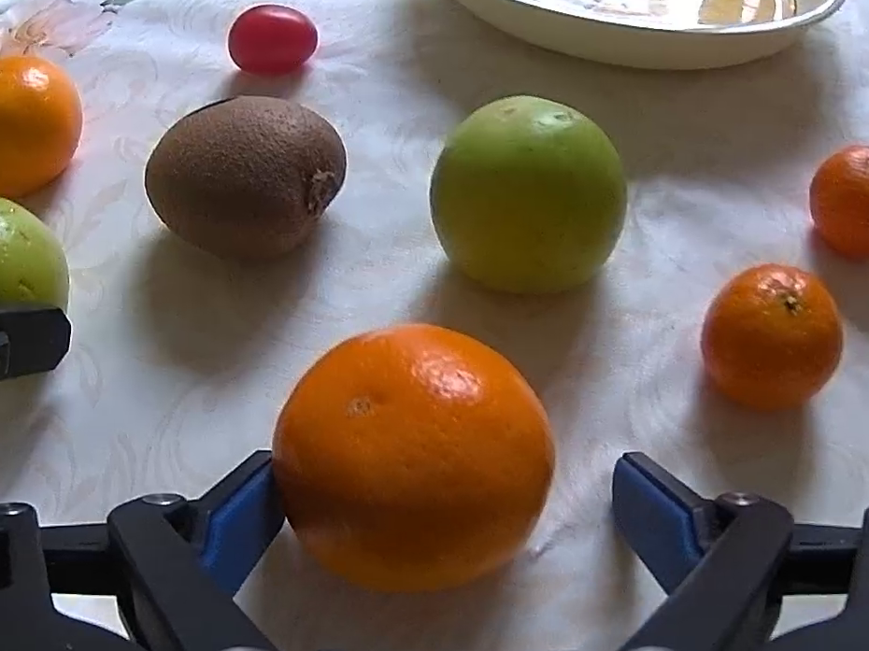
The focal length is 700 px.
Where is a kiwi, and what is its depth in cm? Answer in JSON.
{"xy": [247, 175], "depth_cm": 17.7}
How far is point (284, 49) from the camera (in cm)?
24.4
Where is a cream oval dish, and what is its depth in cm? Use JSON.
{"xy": [628, 33], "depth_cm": 21.2}
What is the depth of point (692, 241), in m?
0.197
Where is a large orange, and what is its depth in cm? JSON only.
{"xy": [415, 456], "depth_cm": 11.9}
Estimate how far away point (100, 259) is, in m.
0.207
